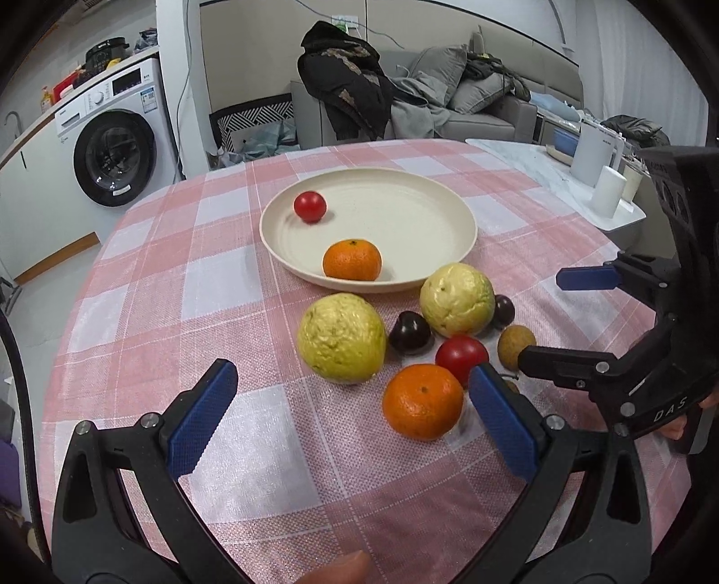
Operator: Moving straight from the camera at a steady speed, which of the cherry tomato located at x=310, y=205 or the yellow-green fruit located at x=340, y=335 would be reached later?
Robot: the cherry tomato
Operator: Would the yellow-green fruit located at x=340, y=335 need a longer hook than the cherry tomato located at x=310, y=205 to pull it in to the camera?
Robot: no
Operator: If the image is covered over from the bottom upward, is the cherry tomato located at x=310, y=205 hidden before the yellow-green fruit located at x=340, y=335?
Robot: no
